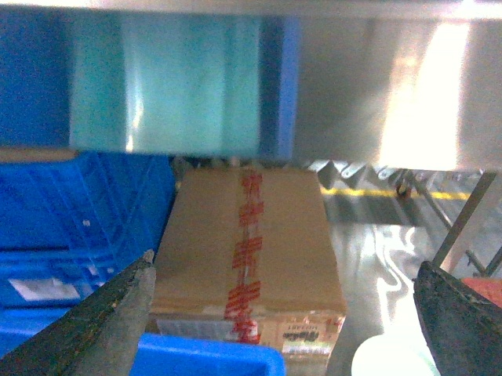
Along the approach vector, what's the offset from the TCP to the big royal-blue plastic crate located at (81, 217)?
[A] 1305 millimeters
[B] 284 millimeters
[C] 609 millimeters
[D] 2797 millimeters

B

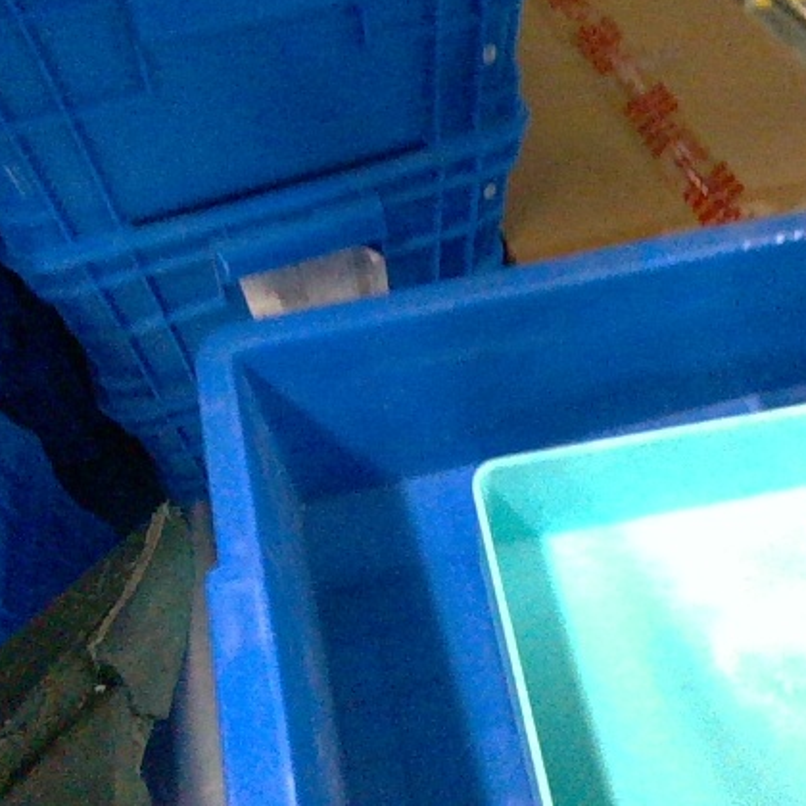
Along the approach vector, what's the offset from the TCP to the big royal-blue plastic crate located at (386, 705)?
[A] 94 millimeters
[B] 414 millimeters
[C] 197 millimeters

C

